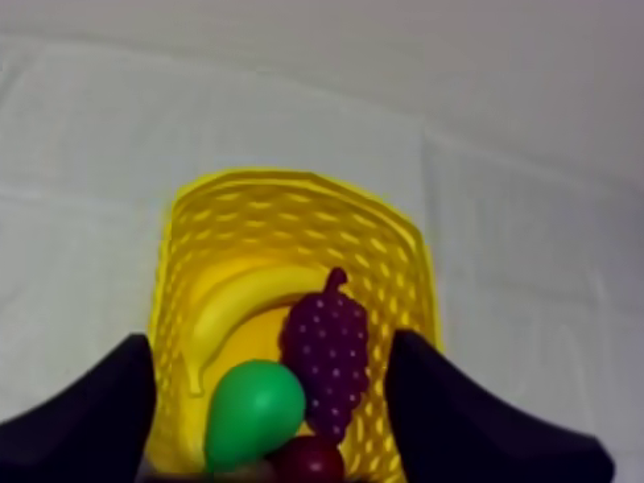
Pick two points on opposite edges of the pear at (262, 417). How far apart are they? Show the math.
True size ≈ 5.8 cm
Opposite edges: (207, 417), (304, 417)
Size in the image = 304 − 207 = 97 px
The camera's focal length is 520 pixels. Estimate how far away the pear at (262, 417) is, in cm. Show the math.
Distance from the camera = focal length × true size ÷ size in the image = 520 × 5.8 ÷ 97 = 31.1 cm
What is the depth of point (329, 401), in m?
0.33
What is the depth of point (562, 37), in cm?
46.2
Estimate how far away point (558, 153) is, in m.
0.58
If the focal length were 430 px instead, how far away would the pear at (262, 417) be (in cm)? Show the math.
Distance from the camera = focal length × true size ÷ size in the image = 430 × 5.8 ÷ 97 = 25.7 cm
